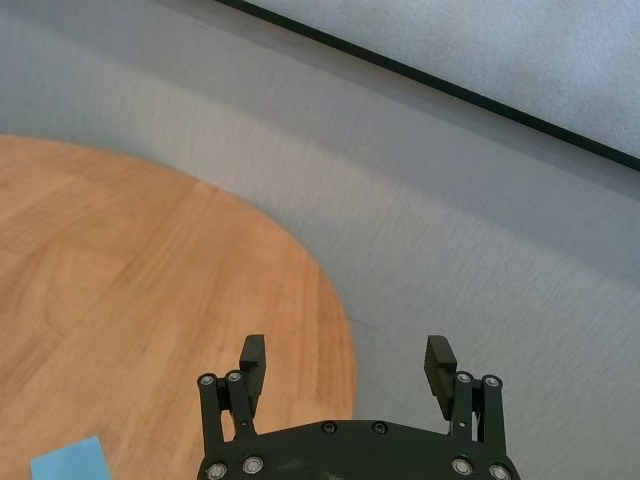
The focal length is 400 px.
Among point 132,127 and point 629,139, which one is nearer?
point 629,139

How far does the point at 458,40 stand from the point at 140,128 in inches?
17.91

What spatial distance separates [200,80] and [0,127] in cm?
39.2

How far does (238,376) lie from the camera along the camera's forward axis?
0.454 feet

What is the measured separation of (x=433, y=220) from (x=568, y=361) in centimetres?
28.5

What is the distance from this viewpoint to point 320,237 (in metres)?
0.58

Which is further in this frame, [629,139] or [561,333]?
[561,333]

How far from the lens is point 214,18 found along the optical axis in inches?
19.71

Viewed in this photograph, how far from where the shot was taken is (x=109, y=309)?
12.87 inches

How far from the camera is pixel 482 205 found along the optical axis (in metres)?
0.50

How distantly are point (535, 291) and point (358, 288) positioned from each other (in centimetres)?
24.3

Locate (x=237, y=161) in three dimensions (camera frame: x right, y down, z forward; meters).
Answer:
(-0.119, -0.117, 0.571)

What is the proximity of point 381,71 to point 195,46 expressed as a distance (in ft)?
0.82

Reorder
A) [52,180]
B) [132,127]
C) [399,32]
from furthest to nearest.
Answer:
[132,127]
[52,180]
[399,32]

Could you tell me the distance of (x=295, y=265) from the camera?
1.575 ft

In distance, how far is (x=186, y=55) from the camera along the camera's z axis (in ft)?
1.74

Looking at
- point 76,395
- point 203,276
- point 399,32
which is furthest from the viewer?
point 399,32

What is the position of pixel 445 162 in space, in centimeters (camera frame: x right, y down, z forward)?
(15.8, -10.0, 49.5)

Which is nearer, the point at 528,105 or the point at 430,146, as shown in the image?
the point at 528,105

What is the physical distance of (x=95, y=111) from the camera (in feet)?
1.97

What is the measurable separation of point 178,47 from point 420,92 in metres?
0.33

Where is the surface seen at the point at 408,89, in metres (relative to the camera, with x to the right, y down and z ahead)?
(0.107, -0.184, 0.473)

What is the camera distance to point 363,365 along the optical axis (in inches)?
25.75
